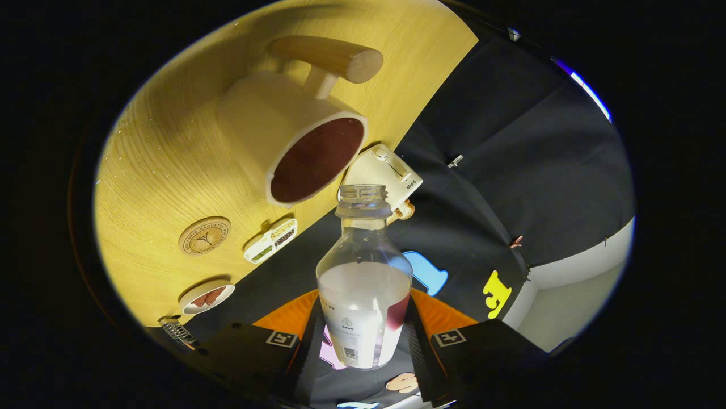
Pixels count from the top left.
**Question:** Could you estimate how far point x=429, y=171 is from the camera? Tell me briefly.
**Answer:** Depth: 101.8 centimetres.

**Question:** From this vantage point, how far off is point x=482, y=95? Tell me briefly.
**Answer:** Looks like 63.6 centimetres.

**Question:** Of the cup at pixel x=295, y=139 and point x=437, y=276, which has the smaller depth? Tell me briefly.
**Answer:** That would be the cup at pixel x=295, y=139.

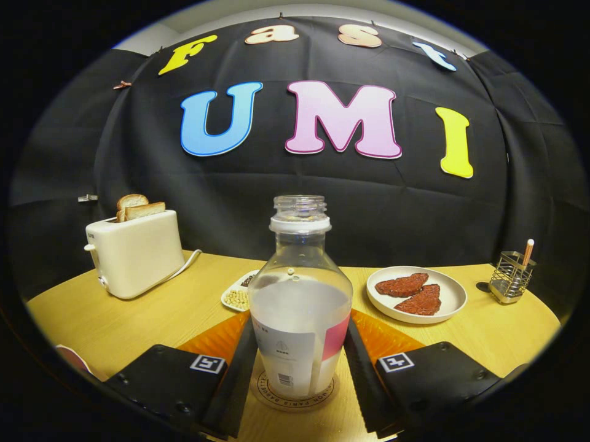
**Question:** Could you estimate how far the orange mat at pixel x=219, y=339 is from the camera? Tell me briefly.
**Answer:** Depth: 9.1 centimetres.

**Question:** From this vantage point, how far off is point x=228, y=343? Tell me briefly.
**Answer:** Looks like 8.7 centimetres.

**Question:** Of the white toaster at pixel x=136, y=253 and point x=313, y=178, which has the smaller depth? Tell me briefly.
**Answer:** That would be the white toaster at pixel x=136, y=253.

